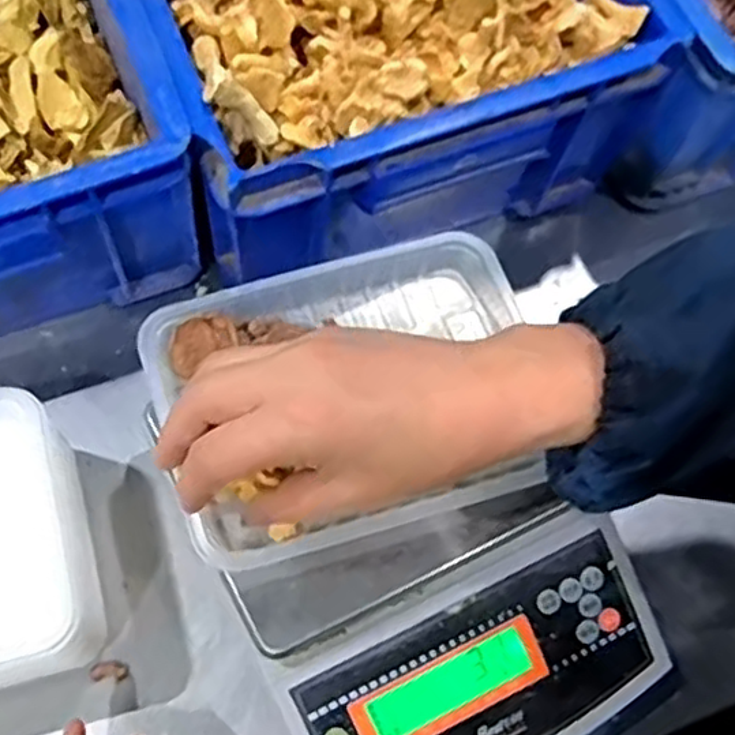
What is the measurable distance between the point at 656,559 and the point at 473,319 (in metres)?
0.175

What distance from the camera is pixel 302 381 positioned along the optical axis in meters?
0.296

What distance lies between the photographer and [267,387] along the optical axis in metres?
0.301

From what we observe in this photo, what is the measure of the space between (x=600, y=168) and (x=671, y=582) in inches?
10.58

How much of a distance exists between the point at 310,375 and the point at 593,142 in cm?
34.2

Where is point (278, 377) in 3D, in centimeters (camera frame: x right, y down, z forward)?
(-3.4, 0.5, 30.1)

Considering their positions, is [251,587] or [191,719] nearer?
[251,587]

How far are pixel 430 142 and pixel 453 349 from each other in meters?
0.161

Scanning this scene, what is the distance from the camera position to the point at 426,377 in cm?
30.1

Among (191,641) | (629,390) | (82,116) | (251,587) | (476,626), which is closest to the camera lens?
(629,390)

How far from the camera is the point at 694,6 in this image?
1.597ft

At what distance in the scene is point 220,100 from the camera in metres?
0.426

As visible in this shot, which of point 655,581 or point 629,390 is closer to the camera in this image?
point 629,390

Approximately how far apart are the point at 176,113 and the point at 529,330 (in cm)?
21.4

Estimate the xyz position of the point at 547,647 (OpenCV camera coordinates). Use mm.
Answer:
(85, 138, 399)

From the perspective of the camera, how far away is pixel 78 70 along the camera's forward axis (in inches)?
19.82

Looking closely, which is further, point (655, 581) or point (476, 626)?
point (655, 581)

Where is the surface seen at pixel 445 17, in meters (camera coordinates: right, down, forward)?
(0.038, -0.190, 0.492)

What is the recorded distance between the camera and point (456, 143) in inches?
17.76

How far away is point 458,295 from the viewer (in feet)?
1.430

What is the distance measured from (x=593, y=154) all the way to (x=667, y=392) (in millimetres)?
315

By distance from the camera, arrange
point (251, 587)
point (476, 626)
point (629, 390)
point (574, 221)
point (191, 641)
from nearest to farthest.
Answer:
point (629, 390)
point (251, 587)
point (476, 626)
point (191, 641)
point (574, 221)

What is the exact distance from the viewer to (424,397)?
0.295 metres
